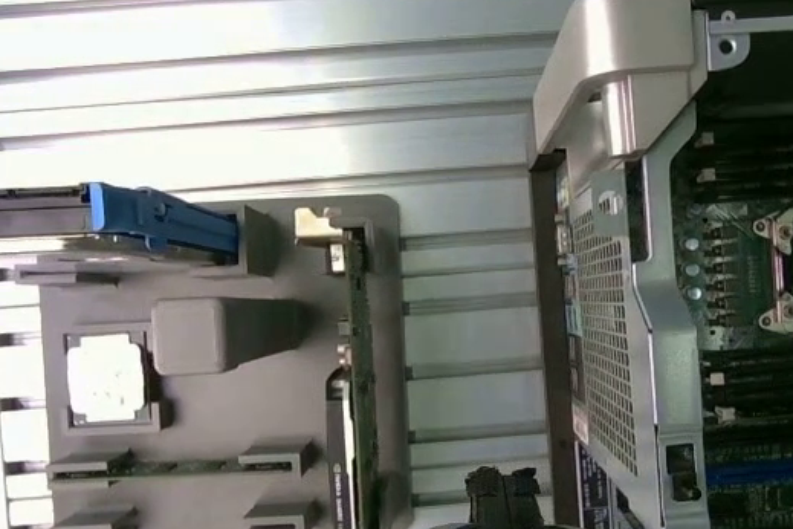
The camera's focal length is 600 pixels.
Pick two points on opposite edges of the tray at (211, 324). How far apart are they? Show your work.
Physical span ≈ 21.4 cm
Opposite edges: (48, 379), (402, 363)
Span in the image = sqrt((402 - 48)^2 + (379 - 363)^2) = 354 px
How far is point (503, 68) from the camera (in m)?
0.37
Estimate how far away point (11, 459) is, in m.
0.37
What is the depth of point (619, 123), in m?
0.21
